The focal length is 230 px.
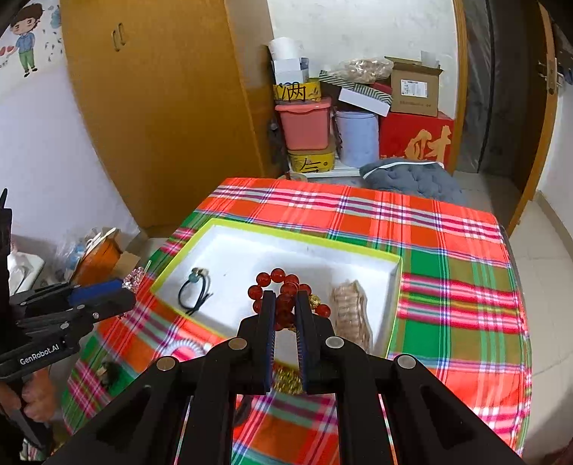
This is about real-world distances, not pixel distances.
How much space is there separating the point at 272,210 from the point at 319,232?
0.10 meters

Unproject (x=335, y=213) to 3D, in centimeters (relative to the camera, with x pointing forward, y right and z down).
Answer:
(36.5, 7.8, -3.0)

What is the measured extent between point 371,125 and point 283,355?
37.05 inches

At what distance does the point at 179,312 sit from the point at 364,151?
3.167ft

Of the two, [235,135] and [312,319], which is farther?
[235,135]

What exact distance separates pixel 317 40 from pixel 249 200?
0.95 meters

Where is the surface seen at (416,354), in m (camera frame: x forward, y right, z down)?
(0.188, 0.134, 0.123)

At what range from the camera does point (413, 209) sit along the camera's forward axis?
1.134 feet

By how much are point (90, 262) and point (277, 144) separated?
2.863 ft

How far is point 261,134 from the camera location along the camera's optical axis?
2.479 feet

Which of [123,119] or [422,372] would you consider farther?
[123,119]

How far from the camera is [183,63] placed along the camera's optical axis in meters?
0.52

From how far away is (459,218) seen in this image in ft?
1.02

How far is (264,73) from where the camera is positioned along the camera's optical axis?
745mm

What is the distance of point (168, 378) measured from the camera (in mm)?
53

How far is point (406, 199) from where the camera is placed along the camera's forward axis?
1.204 ft

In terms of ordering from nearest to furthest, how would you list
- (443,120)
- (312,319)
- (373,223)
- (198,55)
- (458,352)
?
(312,319) < (458,352) < (373,223) < (198,55) < (443,120)

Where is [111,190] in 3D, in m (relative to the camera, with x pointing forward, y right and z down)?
(0.939, -0.903, -0.223)

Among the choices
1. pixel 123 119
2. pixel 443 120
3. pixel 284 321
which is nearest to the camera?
pixel 284 321

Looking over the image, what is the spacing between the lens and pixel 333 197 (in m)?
0.39

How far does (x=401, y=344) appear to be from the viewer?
20.0 centimetres

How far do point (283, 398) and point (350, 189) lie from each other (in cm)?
34.5

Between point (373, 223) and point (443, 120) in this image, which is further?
point (443, 120)
